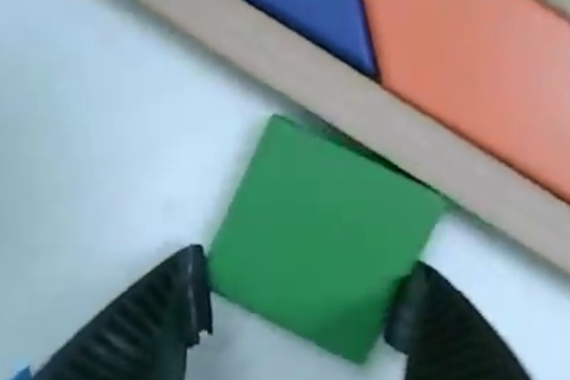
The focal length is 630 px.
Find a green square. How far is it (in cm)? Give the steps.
Position in the image: (323, 228)
Edge pixels: (278, 323), (361, 157)
Apparent span = sqrt((361 - 278)**2 + (323 - 157)**2) = 186 px
Actual span ~ 3.7 cm
Depth = focal length * actual span / apparent span = 630 * 3.7 / 186 = 12.5 cm
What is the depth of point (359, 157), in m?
0.12
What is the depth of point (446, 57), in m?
0.12
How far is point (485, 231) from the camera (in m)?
0.12
